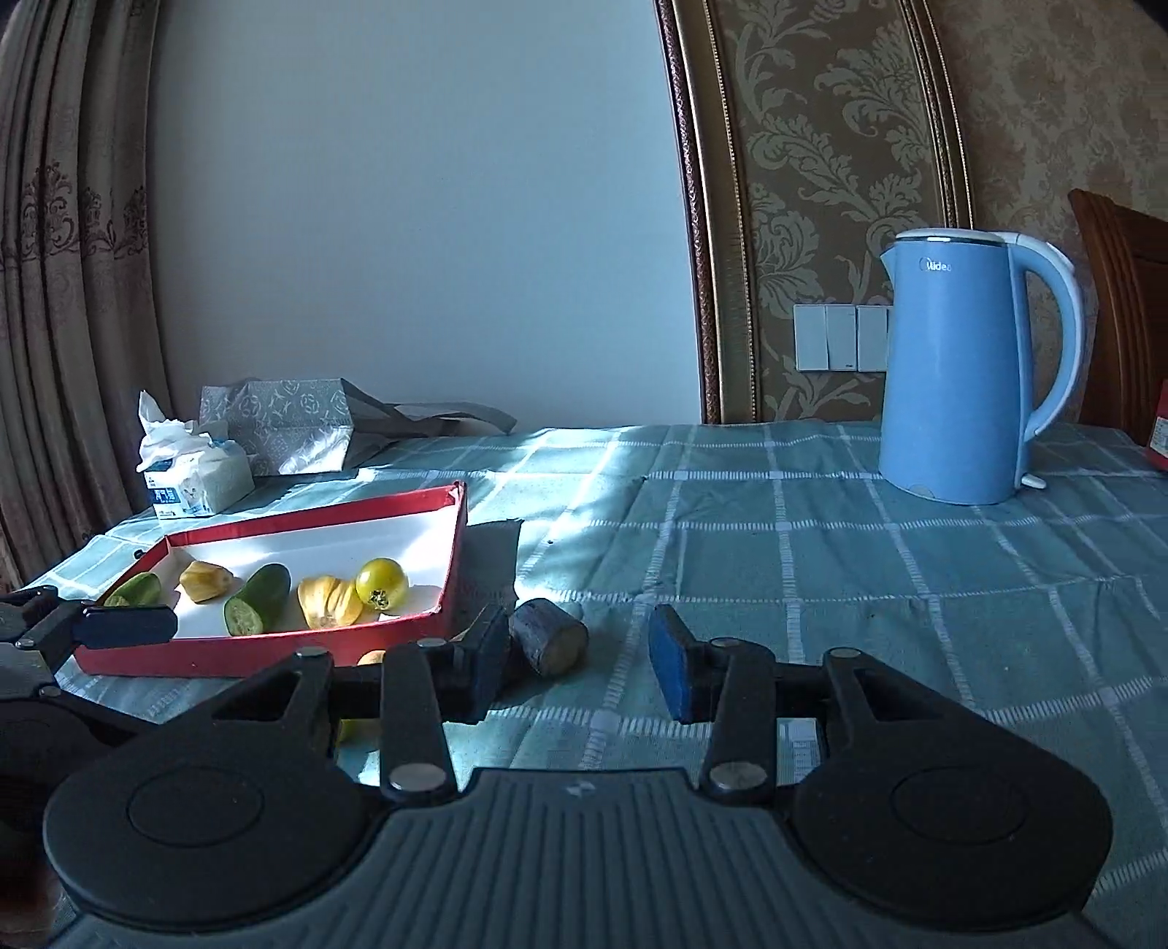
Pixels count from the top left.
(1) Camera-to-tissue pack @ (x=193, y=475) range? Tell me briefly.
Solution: Somewhere near 54.4 centimeters.
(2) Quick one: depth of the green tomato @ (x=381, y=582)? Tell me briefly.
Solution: Roughly 33.1 centimeters.
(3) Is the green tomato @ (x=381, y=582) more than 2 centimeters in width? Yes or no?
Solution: yes
